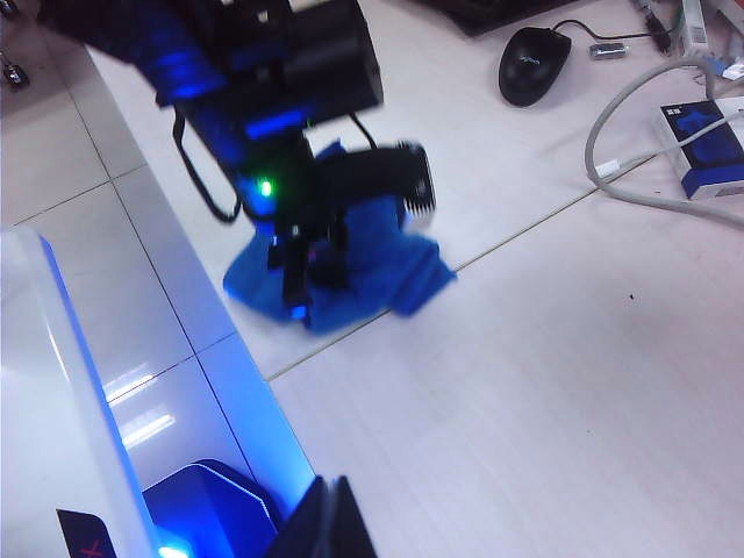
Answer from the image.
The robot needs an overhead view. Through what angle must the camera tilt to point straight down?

28 degrees

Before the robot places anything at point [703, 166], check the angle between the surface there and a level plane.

5 degrees

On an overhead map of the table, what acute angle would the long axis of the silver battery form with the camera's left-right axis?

3 degrees

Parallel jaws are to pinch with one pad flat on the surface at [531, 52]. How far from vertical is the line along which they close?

10 degrees

